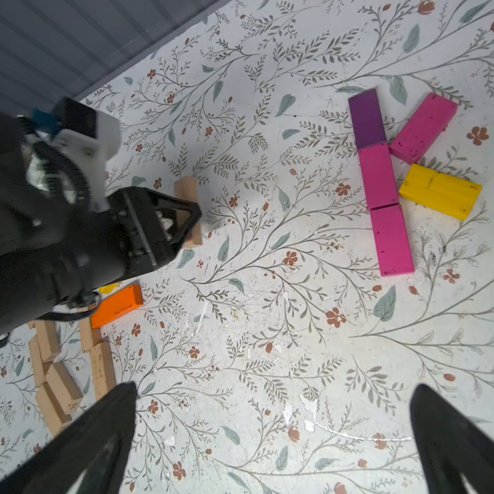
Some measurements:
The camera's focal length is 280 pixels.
Sideways move to line up with the pink blocks at (x=380, y=175), please. No need to be exact.
Answer: Right by 0.10 m
If I'm looking through this camera, how far away is the pink blocks at (x=380, y=175)? No need to be exact.
Answer: Around 0.28 m
